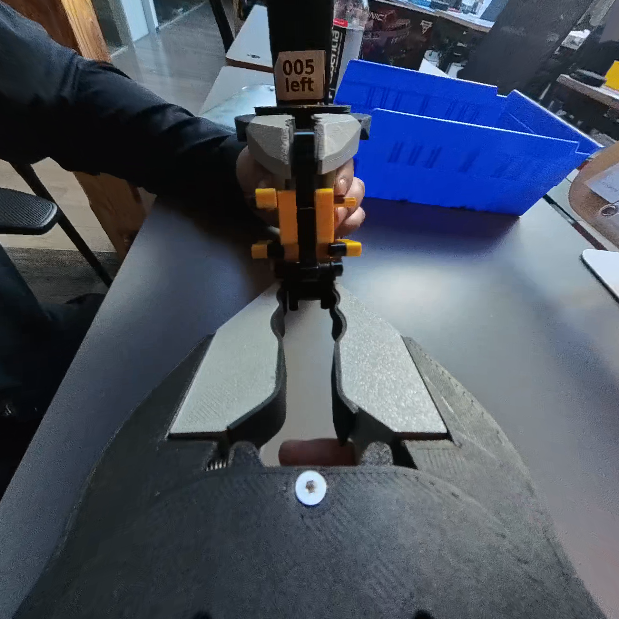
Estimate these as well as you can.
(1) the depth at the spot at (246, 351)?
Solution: 9cm
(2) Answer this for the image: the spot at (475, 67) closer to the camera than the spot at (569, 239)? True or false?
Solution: false
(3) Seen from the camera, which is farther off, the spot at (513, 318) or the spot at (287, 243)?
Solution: the spot at (513, 318)
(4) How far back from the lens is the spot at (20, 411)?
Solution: 23cm
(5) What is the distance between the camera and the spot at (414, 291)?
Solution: 26cm
